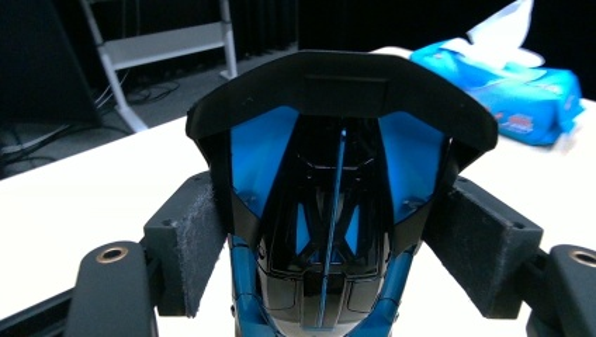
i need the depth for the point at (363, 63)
6.3 cm.

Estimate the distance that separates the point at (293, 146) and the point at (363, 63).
2.7 cm.

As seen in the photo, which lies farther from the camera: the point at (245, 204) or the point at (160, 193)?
The point at (160, 193).

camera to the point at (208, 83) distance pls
223.2 cm.

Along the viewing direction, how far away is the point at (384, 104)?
6.6 cm.

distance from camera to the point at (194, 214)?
7.2 cm.

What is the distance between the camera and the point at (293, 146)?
7.9 cm.

